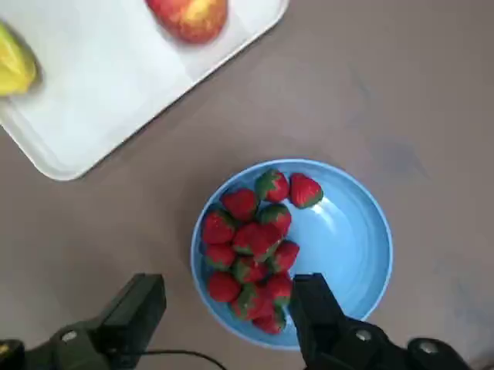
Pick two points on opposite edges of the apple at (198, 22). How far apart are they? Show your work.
Actual span ≈ 5.9 cm
Edges: (158, 22), (225, 22)
Span in the image = 225 − 158 = 67 px
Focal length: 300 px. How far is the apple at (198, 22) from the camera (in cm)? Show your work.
Distance = focal length × actual span / span in the image = 300 × 5.9 / 67 = 26.4 cm
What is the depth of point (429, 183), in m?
0.301
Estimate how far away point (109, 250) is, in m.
0.325
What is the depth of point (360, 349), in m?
0.086
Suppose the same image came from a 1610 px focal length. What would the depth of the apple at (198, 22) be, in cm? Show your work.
Distance = focal length × actual span / span in the image = 1610 × 5.9 / 67 = 141.8 cm
